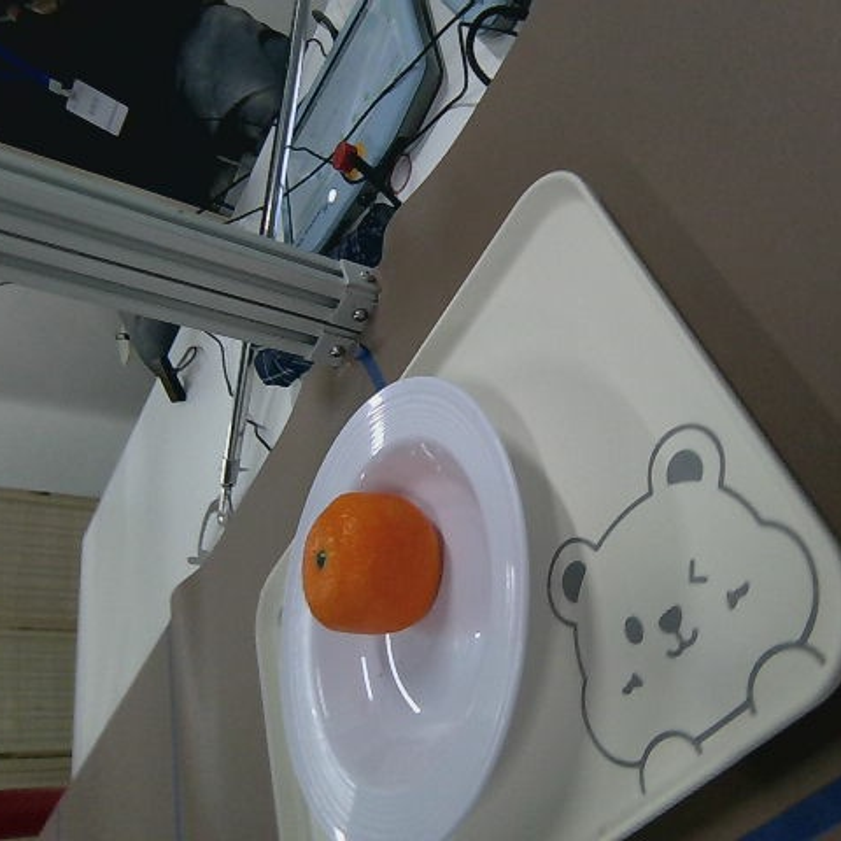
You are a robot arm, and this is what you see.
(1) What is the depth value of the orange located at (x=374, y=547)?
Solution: 34.5 cm.
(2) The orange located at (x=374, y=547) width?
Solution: 6.1 cm.
